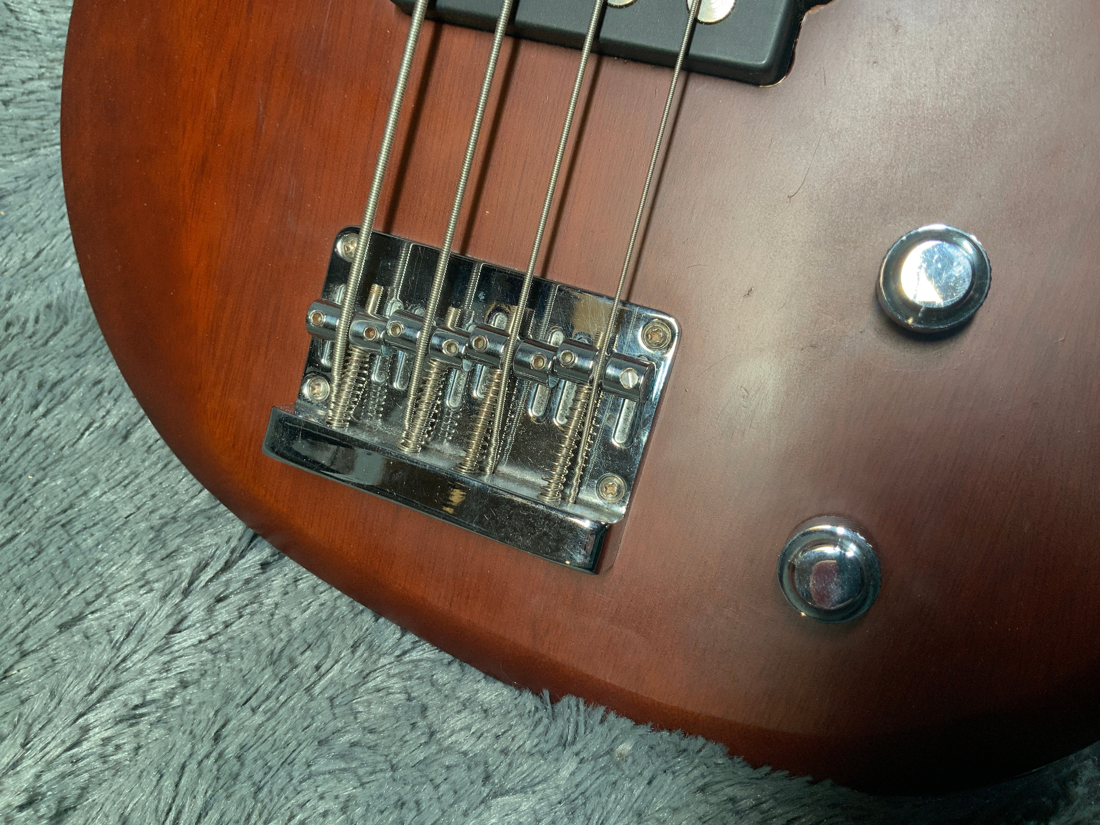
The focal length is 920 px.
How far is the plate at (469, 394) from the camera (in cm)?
19.5
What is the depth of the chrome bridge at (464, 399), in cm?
19.5
